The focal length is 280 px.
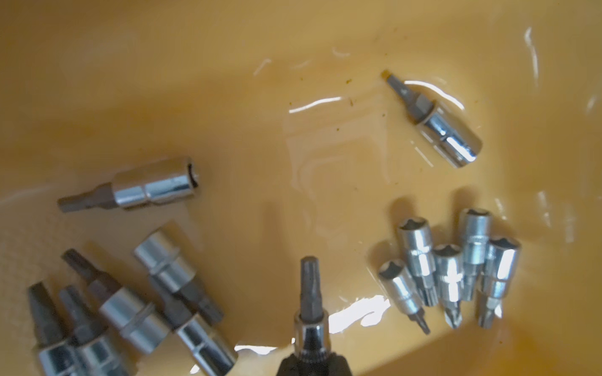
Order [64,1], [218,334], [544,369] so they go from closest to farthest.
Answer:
[64,1] → [218,334] → [544,369]

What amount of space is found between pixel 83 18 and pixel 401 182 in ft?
0.357

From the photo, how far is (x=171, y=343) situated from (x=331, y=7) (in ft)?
0.390

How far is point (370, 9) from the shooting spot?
0.296ft

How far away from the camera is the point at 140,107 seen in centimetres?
8.4

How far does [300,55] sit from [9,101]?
83 mm

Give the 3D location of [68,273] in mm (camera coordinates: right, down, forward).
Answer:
(-75, 26, 88)

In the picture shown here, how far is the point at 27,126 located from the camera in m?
0.078

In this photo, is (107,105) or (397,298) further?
(397,298)

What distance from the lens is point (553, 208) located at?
0.110 m

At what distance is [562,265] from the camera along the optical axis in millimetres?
113

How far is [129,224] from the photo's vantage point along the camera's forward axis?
0.090 metres

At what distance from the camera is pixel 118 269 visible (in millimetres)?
91

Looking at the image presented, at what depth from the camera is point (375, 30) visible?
94 mm

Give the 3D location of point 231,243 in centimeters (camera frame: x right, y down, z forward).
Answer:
(-2.5, 1.9, 9.9)

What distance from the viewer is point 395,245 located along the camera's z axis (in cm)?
11.3

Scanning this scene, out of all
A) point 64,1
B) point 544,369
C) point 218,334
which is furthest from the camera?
point 544,369

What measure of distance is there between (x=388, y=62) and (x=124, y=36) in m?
0.081

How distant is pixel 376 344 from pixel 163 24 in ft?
0.432

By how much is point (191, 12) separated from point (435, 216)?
4.21 inches

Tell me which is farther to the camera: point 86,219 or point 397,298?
point 397,298

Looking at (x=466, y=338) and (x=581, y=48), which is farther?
(x=466, y=338)

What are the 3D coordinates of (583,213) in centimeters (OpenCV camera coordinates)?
(9.8, 0.8, 10.3)
